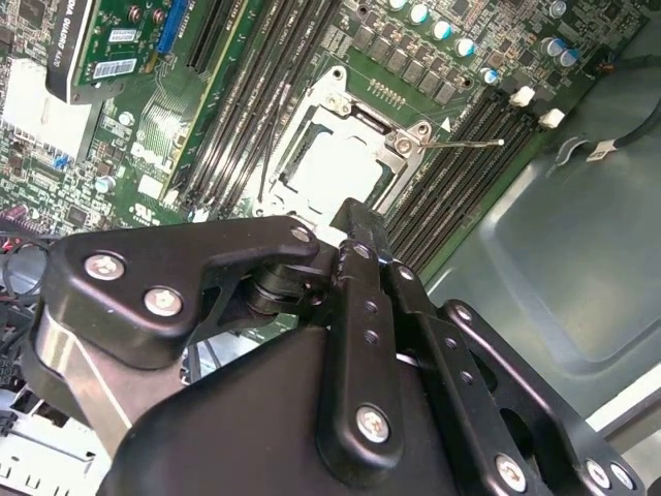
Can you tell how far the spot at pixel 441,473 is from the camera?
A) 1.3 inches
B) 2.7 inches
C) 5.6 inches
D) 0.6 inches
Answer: B
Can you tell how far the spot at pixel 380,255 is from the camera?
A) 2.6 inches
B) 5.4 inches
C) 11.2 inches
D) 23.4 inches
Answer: B
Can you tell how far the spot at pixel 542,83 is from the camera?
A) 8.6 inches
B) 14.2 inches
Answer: A
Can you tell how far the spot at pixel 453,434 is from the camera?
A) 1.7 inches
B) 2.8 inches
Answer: B
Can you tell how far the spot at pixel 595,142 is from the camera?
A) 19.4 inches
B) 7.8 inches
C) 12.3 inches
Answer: B
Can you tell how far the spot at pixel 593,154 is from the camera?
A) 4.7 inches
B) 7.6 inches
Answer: B
